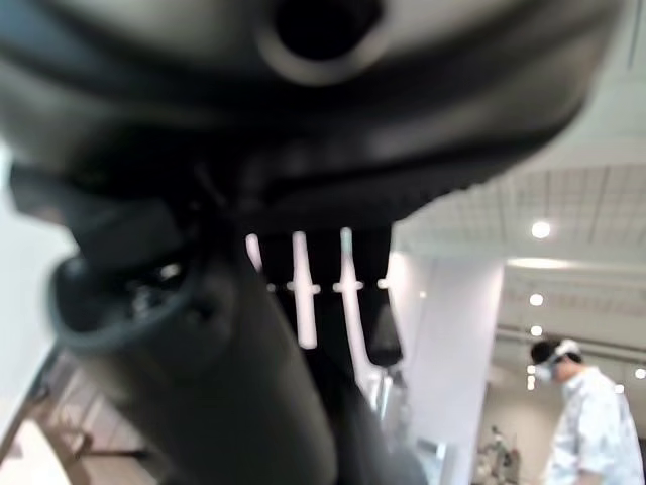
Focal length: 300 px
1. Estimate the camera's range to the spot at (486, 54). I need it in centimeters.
I'd say 4.3 centimeters.
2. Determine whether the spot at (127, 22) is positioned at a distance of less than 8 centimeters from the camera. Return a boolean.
True
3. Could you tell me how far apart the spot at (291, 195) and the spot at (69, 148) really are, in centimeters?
Best guess: 3.6 centimeters.
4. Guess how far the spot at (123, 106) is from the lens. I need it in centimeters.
It's 4.3 centimeters away.
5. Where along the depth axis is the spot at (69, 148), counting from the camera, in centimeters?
I'd estimate 4.6 centimeters.
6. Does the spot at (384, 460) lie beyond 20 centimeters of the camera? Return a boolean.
False
